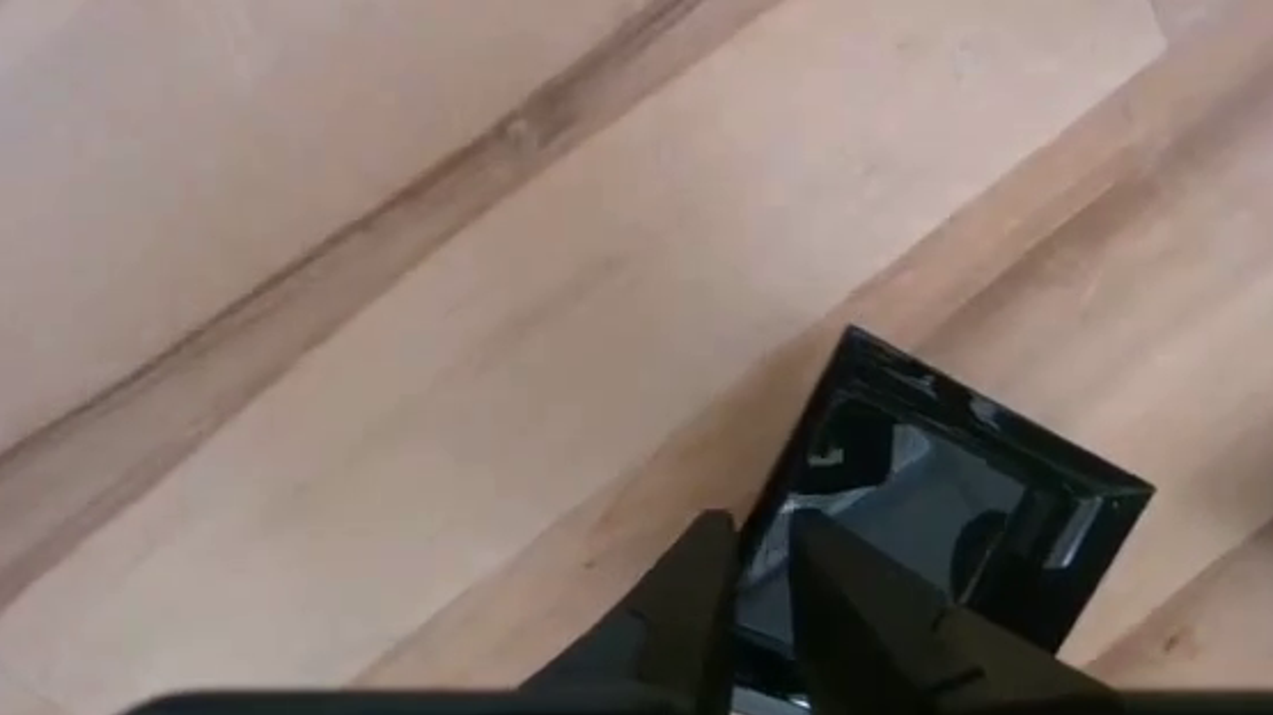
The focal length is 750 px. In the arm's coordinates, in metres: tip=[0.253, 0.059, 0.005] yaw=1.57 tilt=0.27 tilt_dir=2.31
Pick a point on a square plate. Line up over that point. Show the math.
Square plate: pixel (946, 516)
Where the gripper would land: (736, 513)
Gap right in the picture ≈ 0.028 m
Gap up in the picture ≈ 0.003 m
Picture right, in the arm's axes = (cos(yaw), sin(yaw)) = (cos(1.57), sin(1.57)) = (0.001, 1.000)
Picture up, in the arm's axes = (-sin(yaw), cos(yaw)) = (-1.000, 0.001)
Move = gap right * picture right + gap up * picture up = 0.028 * (0.001, 1.000) + 0.003 * (-1.000, 0.001) = (-0.003, 0.028) m
Target = tip + move = (0.253, 0.059) + (-0.003, 0.028) = (0.250, 0.087) m
Distance to move = sqrt((-0.003)^2 + 0.028^2) = 0.028 m
Lined up to begin with (within 0.02 m)? 0.028 >= 0.02, so no
